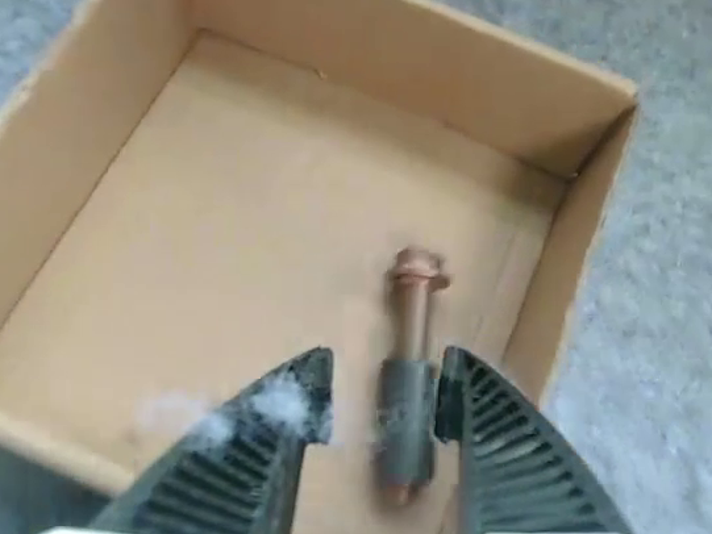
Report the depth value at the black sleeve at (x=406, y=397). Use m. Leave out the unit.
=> 0.179
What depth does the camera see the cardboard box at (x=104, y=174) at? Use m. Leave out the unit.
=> 0.206
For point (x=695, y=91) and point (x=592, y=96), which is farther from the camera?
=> point (x=695, y=91)
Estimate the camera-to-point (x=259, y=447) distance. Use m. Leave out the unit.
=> 0.097
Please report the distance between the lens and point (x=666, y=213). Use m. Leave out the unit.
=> 0.210
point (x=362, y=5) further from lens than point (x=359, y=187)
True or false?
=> false
